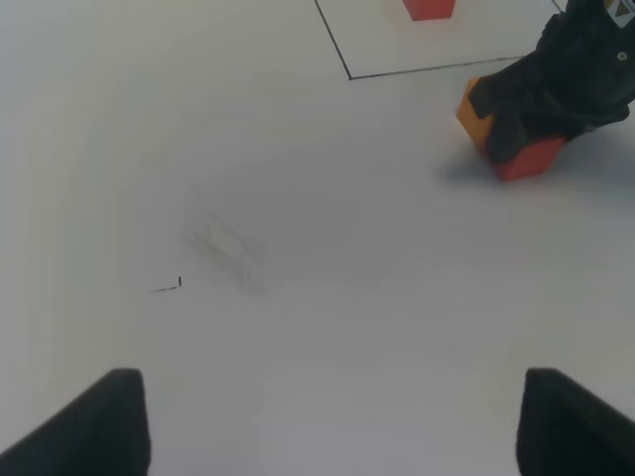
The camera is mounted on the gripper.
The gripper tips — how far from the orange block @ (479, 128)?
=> 15 inches.
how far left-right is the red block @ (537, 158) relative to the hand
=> 6 inches to the right.
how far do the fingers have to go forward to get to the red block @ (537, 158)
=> 13 inches.
